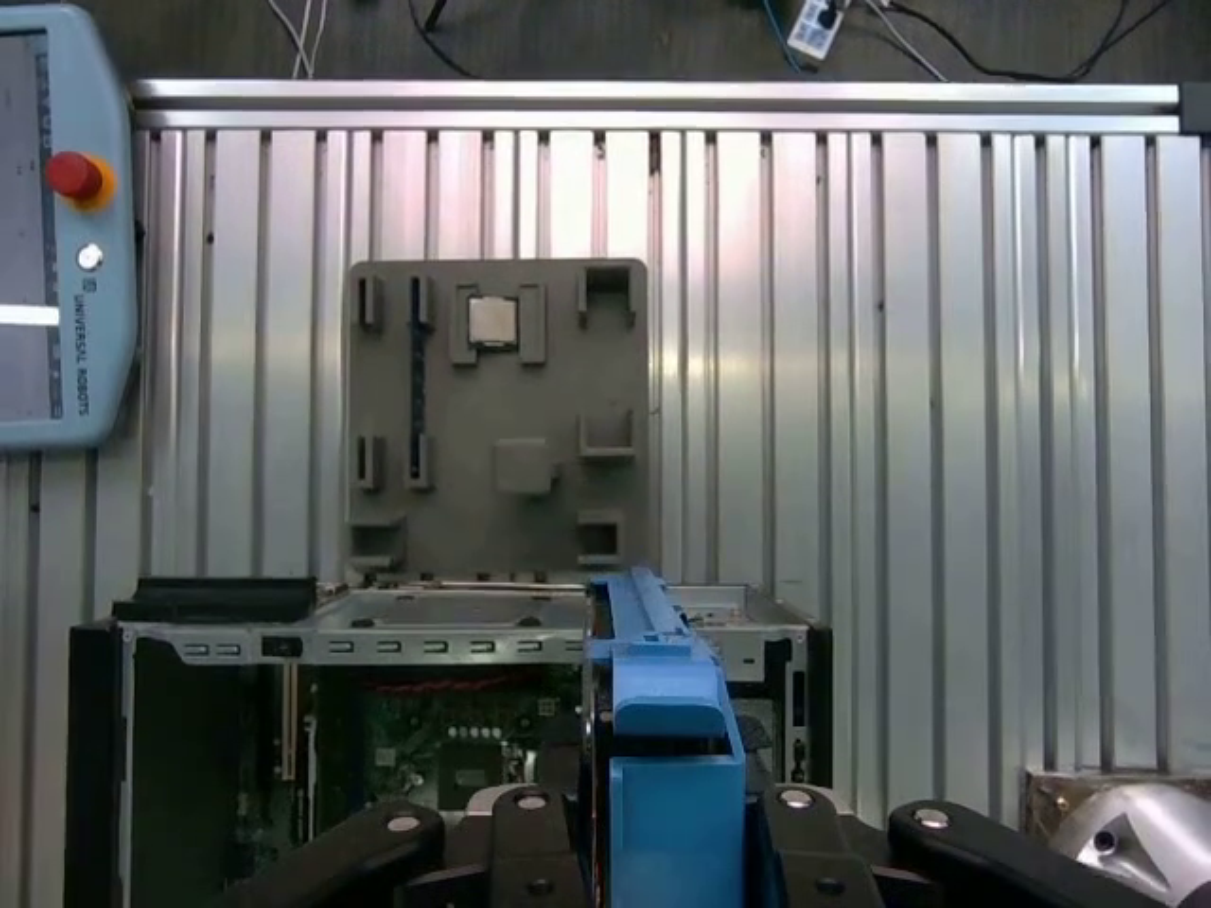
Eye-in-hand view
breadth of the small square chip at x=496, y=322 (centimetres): 3
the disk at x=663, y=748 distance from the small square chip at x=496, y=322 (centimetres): 42
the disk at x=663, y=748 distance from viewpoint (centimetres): 12
